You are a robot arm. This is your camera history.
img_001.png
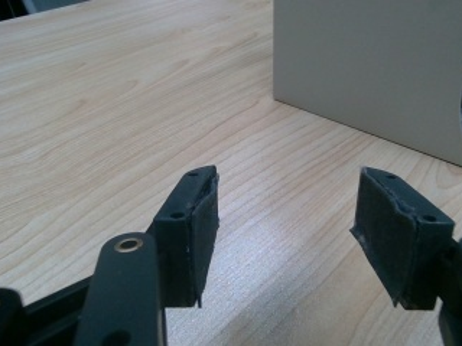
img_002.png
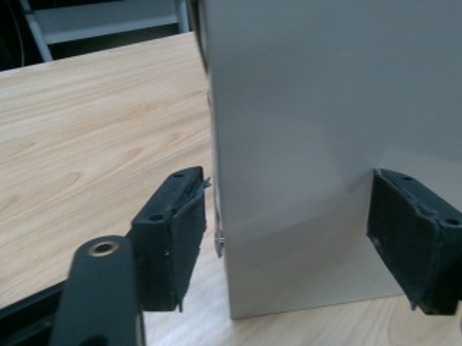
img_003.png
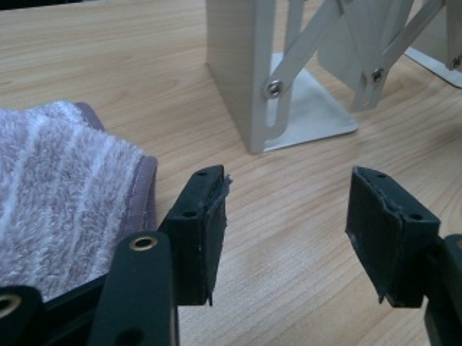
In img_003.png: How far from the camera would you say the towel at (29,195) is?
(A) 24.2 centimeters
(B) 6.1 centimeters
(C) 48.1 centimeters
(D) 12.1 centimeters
D

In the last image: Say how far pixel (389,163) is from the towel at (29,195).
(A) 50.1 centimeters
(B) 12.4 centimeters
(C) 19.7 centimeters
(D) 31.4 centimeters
C

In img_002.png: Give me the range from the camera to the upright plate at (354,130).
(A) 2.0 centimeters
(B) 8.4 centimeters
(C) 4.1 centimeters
B

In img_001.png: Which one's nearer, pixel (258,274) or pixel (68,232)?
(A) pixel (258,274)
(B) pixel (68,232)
A

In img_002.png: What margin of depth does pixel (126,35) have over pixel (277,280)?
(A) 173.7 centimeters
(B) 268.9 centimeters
A

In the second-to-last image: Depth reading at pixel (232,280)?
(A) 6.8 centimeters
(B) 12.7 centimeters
B

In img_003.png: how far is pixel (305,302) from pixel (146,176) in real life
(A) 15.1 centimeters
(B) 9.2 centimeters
B

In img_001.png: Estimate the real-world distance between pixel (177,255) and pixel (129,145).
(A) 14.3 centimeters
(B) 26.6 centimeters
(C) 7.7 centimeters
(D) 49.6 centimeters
A

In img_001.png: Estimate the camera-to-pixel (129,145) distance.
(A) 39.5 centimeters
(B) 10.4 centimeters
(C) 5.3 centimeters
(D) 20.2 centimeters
D

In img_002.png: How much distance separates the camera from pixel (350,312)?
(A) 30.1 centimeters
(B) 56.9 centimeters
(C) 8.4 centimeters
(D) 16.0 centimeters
D

